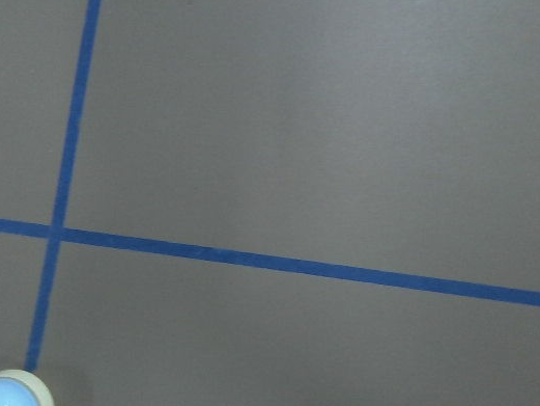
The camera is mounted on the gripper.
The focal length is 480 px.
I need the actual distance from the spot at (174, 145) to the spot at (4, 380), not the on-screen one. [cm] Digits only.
20.2
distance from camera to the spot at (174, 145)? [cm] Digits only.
35.8
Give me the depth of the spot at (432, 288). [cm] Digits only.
35.1
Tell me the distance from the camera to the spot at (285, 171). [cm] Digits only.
35.6
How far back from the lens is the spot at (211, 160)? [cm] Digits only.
35.7
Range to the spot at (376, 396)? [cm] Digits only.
34.6
